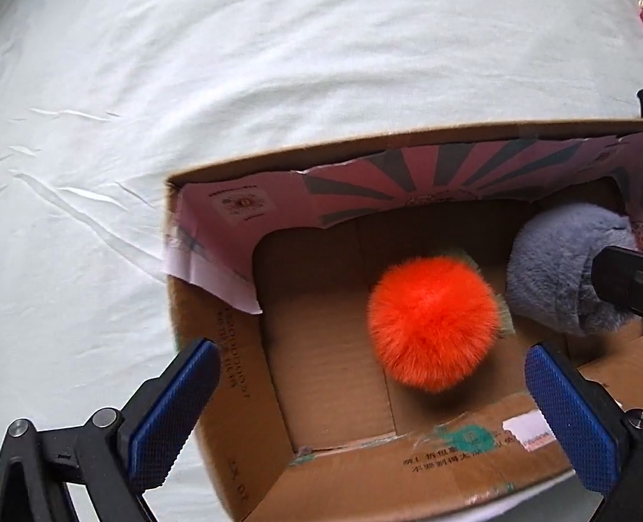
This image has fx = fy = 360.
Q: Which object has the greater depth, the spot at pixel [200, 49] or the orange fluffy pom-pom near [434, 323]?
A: spot at pixel [200, 49]
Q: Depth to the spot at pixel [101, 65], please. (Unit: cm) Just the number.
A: 28.1
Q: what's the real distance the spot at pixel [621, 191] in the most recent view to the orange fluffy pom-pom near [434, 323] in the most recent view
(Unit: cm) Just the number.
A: 20.5
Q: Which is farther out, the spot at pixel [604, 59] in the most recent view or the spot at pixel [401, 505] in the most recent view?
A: spot at pixel [604, 59] in the most recent view
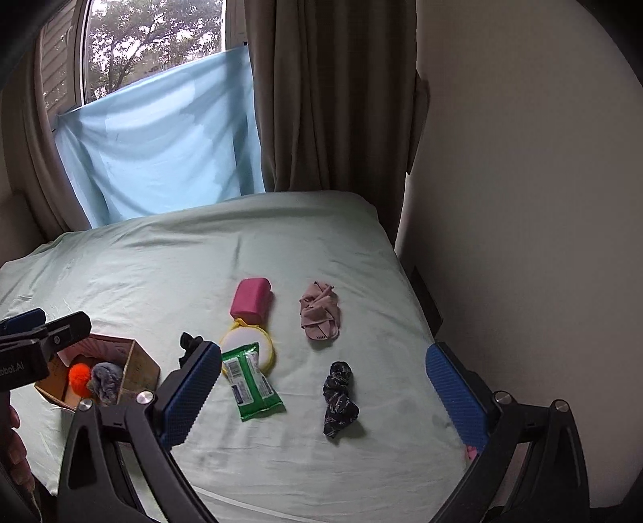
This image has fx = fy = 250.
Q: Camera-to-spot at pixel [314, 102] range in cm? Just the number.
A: 63.0
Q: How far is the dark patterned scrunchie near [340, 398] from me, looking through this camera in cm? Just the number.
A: 29.8
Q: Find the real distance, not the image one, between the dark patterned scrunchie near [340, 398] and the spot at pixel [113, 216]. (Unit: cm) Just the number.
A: 138.4
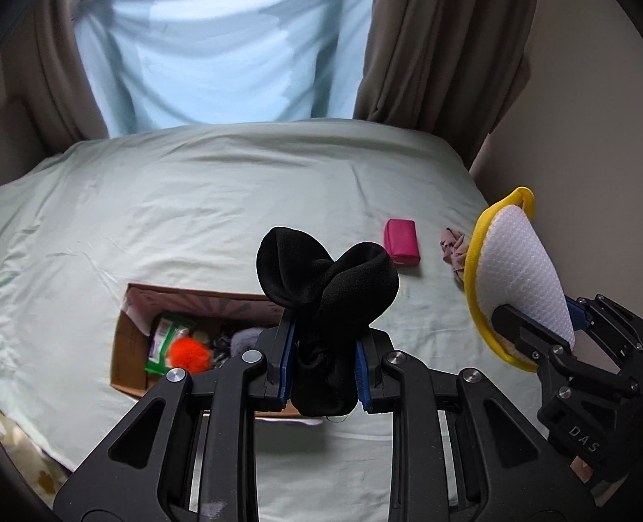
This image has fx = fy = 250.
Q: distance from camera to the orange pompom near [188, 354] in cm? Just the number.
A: 31.1
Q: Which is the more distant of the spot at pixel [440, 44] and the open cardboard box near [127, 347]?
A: spot at pixel [440, 44]
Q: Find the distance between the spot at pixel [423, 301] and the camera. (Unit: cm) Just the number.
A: 45.7
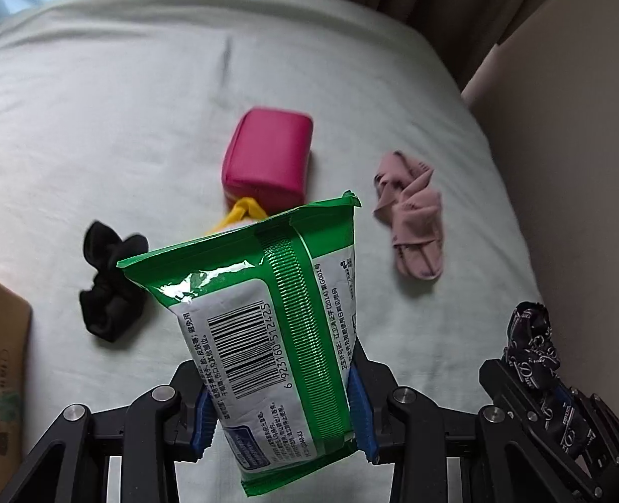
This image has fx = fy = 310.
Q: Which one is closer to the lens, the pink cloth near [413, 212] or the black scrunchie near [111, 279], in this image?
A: black scrunchie
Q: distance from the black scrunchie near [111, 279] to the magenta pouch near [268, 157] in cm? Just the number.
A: 14.7
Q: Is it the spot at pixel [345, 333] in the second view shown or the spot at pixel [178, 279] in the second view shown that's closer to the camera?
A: spot at pixel [345, 333] in the second view shown
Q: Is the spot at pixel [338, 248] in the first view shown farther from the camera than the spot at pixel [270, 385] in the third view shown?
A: yes
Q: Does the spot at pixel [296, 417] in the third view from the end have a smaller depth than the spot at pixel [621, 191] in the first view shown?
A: no
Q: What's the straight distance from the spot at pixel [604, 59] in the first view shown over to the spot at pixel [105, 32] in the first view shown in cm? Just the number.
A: 52.2
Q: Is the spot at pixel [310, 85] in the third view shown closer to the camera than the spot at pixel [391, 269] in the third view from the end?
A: no
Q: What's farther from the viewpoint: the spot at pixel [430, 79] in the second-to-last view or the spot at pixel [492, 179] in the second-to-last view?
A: spot at pixel [492, 179] in the second-to-last view
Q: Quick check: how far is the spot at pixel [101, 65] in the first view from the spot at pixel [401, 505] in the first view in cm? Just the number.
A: 42.5
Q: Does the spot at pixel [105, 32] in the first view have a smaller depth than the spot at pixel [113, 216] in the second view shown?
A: yes
